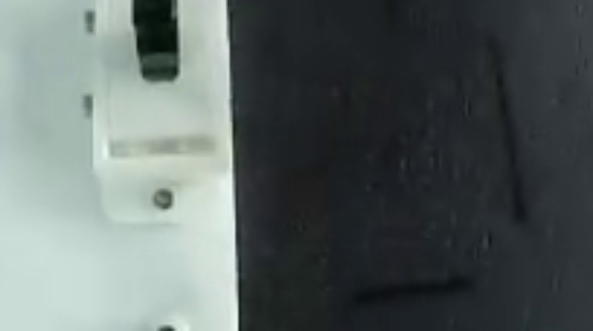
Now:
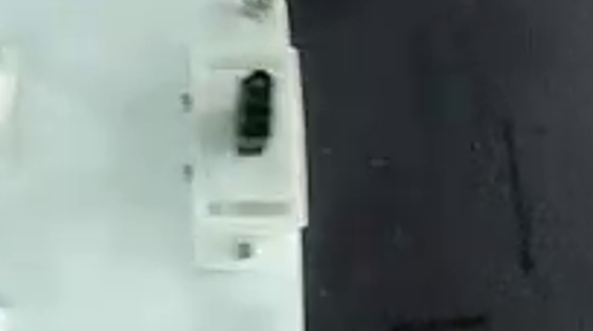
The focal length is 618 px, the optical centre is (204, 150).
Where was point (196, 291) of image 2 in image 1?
[106, 249]
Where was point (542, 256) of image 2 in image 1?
[537, 209]
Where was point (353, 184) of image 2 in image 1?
[303, 120]
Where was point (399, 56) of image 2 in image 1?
out of view
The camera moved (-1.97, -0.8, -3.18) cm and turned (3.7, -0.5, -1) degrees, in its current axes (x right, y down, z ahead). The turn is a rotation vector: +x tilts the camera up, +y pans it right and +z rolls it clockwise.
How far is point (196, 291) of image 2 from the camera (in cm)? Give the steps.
Match in image 1: (106, 249)
Lens distortion: small
Corrected for the turn = (106, 249) rotated by (-3.7, 0.5, 1) degrees = (108, 289)
Parallax in x = 108 − 196 = -88 px
Pixels from centre = 108 − 204 = -96 px
Depth = (focal length × move right − pixels from centre × move ahead) ÷ parallax = (618 × (-1.97) − (-96) × (-3.18)) ÷ (-88) = (-1217.46 − 305.28) ÷ (-88) = -1522.74 ÷ (-88) = 17.3 cm
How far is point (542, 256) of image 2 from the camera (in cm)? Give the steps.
Match in image 1: (537, 209)
Lens distortion: too large to triangulate
Estimated depth ≈ 19.0 cm
